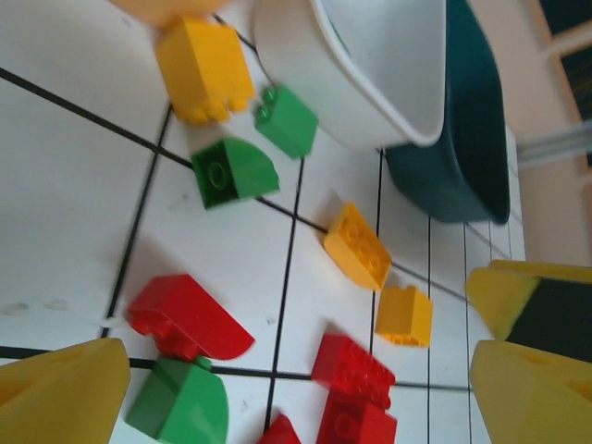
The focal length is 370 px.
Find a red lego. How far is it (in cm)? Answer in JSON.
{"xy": [190, 326], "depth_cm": 14.8}
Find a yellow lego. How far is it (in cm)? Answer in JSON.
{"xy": [352, 244], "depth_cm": 25.3}
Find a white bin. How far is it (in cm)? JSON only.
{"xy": [375, 92], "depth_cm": 21.9}
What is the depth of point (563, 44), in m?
0.55
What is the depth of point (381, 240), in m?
0.32
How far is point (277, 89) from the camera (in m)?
0.24
